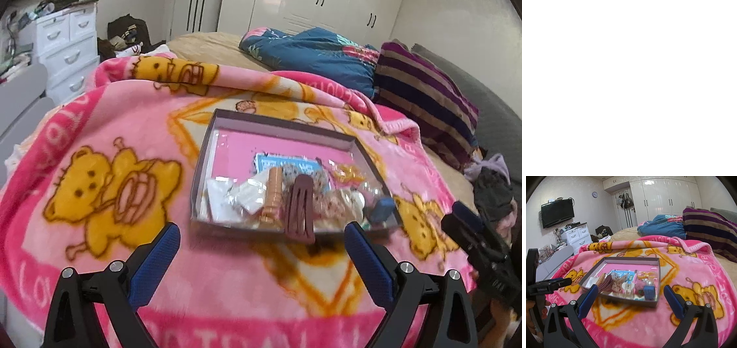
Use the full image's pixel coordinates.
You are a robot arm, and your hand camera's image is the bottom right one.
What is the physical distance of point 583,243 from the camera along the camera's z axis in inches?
54.13

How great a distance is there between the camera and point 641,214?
230.7 centimetres

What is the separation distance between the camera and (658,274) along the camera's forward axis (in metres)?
0.303

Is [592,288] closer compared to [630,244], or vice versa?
[592,288]

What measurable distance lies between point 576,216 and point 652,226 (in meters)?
1.806

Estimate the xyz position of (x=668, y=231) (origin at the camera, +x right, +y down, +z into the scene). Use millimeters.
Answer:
(298, -256, 559)

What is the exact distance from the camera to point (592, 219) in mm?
1868

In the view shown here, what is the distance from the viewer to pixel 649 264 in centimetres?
38.9

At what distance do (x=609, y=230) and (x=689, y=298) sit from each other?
240.7cm

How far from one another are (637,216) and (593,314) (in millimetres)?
2802

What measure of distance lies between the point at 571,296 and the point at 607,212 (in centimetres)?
306.2

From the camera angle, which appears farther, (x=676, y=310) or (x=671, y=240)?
(x=671, y=240)

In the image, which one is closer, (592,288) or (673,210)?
(592,288)

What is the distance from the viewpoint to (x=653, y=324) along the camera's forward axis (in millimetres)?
159

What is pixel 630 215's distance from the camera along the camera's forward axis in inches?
114.28

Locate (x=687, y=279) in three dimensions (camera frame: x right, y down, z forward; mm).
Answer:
(225, 63, 259)

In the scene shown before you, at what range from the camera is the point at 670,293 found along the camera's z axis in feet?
0.286
